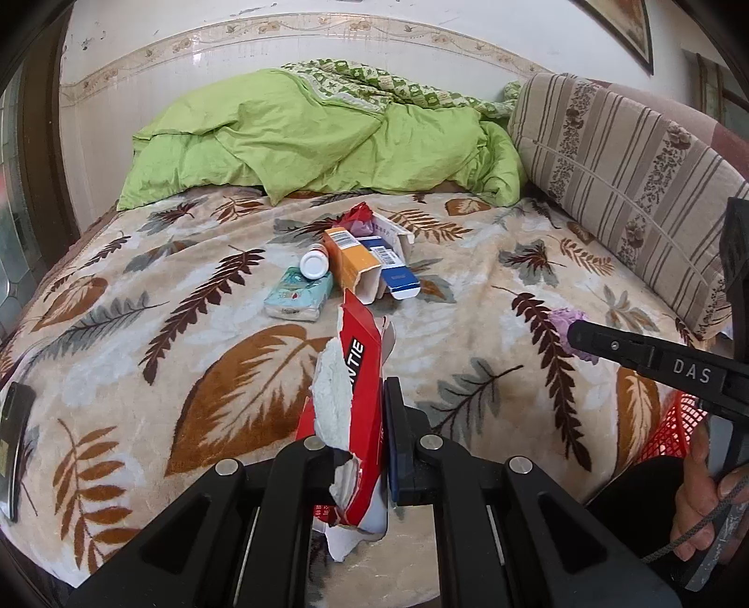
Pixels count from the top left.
To slip past the purple wrapper @ (x=562, y=323) without contact, should the gripper travel along the right or left part of the frame?
Answer: Left
Setting something down next to the purple wrapper @ (x=562, y=323) but not between the teal tissue pack and the purple wrapper @ (x=562, y=323), which side of the purple wrapper @ (x=562, y=323) should it go, left or right?
Answer: Right
